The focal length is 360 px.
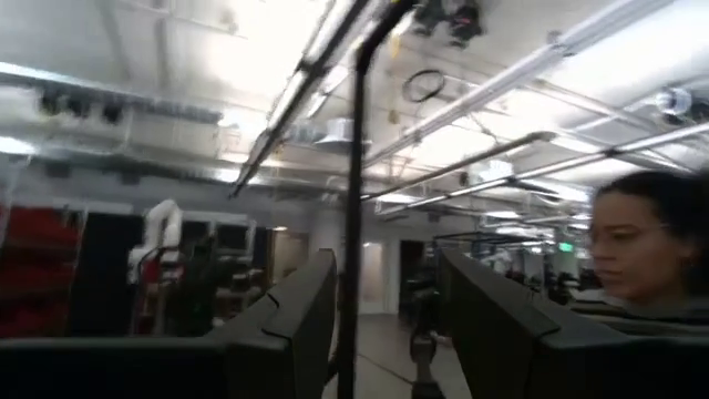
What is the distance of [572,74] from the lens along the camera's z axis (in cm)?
329.9

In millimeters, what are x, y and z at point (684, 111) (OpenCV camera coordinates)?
(3109, -870, 3373)

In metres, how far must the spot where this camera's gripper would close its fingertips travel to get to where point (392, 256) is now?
5.40

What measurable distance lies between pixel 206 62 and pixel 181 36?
33.2 centimetres

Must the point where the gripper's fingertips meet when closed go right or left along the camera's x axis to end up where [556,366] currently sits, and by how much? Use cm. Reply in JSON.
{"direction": "right", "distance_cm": 2.1}

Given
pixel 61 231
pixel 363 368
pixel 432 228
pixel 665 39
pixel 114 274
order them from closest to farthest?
pixel 665 39 < pixel 61 231 < pixel 114 274 < pixel 363 368 < pixel 432 228

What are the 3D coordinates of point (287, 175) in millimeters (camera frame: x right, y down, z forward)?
(-1029, -402, 5309)

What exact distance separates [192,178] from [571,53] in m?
4.54

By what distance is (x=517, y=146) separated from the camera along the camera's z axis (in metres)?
3.90

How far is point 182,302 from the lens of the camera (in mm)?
701

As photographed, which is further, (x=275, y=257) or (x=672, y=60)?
(x=275, y=257)

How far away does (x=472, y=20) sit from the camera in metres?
2.56

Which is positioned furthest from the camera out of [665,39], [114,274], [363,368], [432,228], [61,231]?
[432,228]

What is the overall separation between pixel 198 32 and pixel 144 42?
0.54 m

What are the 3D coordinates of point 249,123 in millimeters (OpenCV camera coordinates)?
(-1175, -868, 3921)

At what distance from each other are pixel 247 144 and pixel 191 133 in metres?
0.67

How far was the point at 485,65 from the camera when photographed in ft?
10.43

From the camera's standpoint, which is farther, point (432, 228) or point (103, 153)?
point (432, 228)

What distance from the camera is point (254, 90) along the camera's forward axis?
11.934ft

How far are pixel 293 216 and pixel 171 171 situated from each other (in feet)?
5.76

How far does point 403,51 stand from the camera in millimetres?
3105

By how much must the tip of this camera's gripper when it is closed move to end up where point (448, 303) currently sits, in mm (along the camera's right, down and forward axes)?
(15, 8, -13)

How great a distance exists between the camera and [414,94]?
3500 mm

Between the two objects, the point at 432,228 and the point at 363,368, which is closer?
the point at 363,368

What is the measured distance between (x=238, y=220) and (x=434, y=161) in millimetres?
2827

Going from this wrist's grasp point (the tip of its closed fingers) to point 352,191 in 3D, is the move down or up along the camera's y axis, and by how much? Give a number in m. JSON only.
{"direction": "up", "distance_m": 0.048}

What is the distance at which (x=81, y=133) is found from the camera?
4.25m
